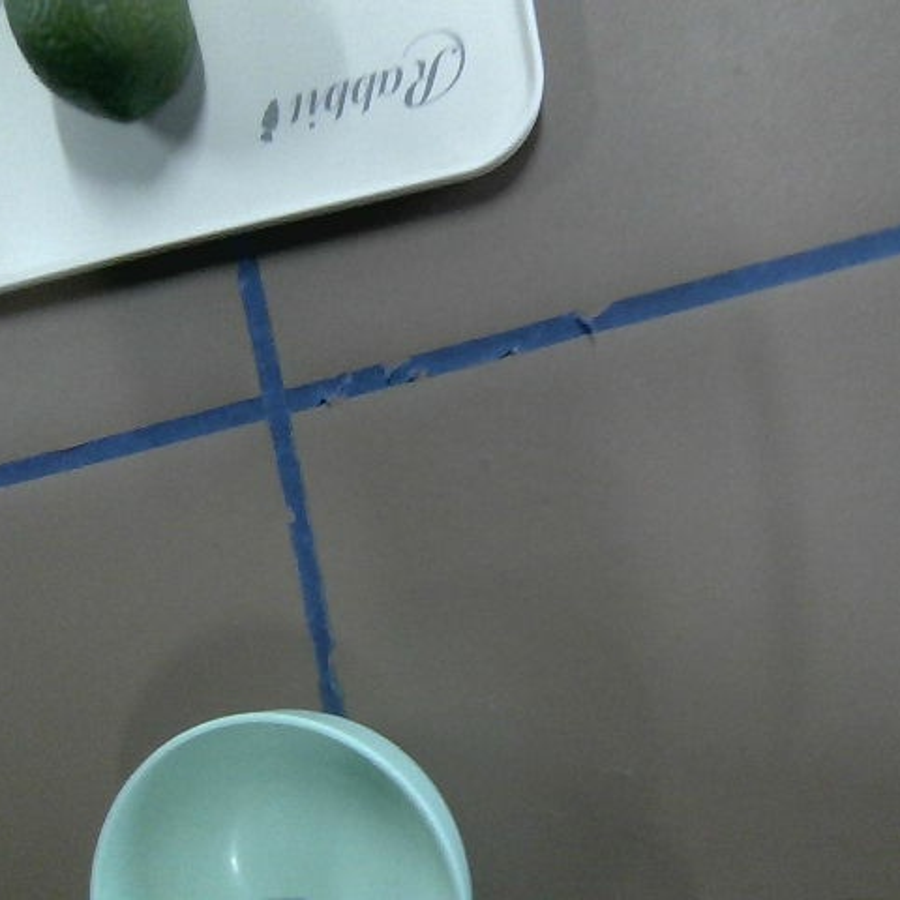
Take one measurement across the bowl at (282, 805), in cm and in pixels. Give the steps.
Real size ≈ 11.6 cm
Edge pixels: (113, 805), (445, 805)
Apparent size = 445 - 113 = 332 px
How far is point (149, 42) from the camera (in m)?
0.324
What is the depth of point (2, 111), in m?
0.376
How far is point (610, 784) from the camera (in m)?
0.320
